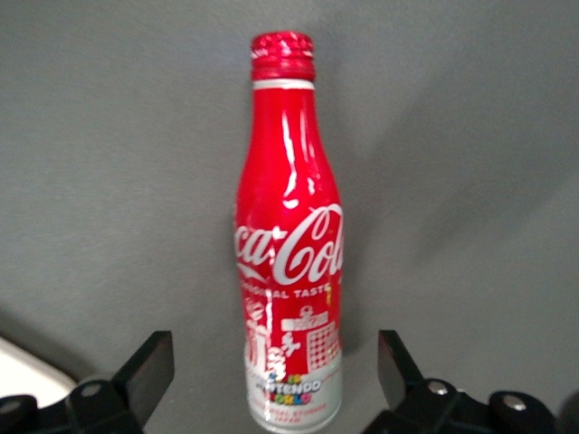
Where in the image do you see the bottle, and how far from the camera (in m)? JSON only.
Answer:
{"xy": [289, 234], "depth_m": 0.137}

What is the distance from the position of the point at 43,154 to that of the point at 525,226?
0.865 ft

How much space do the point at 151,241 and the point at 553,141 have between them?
22.8 centimetres

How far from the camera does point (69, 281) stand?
0.602ft

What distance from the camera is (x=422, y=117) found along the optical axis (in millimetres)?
184

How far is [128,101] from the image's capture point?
0.167 meters

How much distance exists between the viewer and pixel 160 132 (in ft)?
0.562

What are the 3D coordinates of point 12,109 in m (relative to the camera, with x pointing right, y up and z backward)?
(-0.132, 0.051, -0.162)

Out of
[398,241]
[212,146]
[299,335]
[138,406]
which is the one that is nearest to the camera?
[138,406]

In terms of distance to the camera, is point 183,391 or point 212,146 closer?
point 212,146

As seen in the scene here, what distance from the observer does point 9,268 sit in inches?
7.04

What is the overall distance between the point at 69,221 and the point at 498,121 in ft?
0.764

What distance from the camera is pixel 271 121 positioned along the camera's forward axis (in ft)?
0.453

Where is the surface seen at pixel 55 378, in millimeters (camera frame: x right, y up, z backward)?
(-131, -89, -191)

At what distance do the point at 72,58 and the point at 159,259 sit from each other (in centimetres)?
10.4

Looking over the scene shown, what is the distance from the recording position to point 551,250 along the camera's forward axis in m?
0.210

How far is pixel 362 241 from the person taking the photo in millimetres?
196

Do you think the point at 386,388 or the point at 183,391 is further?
the point at 183,391

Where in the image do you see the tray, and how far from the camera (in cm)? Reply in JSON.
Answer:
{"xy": [18, 363], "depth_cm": 18.5}
